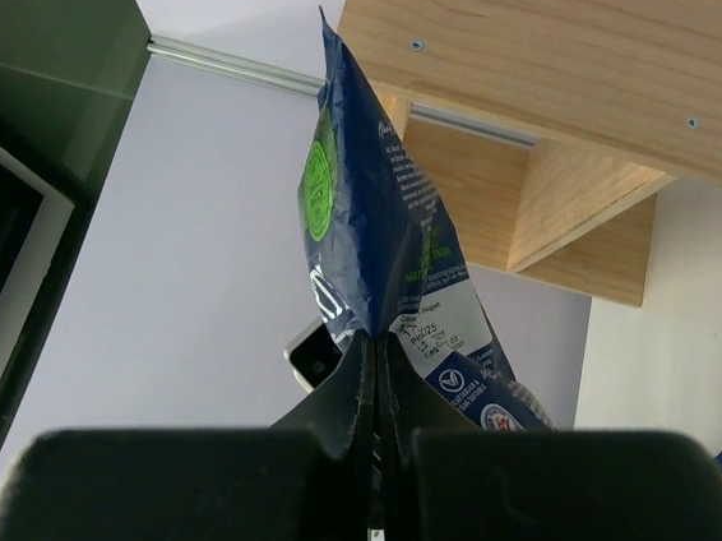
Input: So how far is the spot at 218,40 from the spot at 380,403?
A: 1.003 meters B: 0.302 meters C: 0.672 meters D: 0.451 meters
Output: A
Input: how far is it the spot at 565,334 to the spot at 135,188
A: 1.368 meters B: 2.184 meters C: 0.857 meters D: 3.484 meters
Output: C
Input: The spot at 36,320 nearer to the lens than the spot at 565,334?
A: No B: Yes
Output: A
